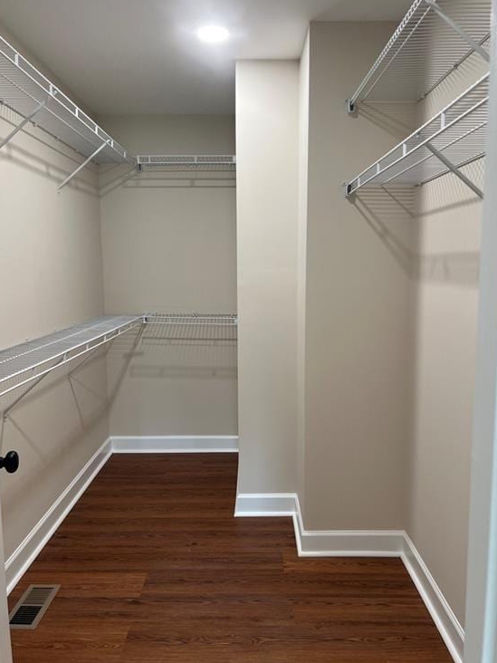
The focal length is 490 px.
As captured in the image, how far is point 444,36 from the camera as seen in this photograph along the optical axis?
160 centimetres

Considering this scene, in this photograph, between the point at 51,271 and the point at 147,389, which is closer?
the point at 51,271

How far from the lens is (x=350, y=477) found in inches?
91.7

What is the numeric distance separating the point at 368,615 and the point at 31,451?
166 cm

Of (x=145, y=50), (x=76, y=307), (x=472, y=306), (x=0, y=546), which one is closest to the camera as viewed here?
(x=0, y=546)

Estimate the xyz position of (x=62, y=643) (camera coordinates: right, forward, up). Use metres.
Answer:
(-0.69, 1.82, -1.16)

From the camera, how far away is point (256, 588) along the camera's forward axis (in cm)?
213

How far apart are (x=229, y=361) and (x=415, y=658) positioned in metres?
2.21

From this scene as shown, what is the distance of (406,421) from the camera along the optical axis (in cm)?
227

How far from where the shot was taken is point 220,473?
130 inches

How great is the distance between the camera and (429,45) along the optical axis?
1668 millimetres

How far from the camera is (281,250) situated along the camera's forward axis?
258 cm

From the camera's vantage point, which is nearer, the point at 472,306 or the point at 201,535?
the point at 472,306

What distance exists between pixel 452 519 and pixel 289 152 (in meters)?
1.84

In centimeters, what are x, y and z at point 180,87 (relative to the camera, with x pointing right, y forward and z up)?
(-39, 283, 141)

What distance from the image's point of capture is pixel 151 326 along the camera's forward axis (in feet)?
11.8

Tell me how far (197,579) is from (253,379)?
1010 millimetres

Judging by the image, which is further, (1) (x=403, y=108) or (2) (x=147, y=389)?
(2) (x=147, y=389)

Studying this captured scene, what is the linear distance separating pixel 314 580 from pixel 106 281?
240 centimetres

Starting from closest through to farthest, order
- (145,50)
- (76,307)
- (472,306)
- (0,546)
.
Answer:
(0,546) < (472,306) < (145,50) < (76,307)

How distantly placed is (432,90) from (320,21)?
0.56m

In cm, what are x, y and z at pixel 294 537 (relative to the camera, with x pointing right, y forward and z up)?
(24, 252, -106)

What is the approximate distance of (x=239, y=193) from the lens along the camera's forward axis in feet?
8.41
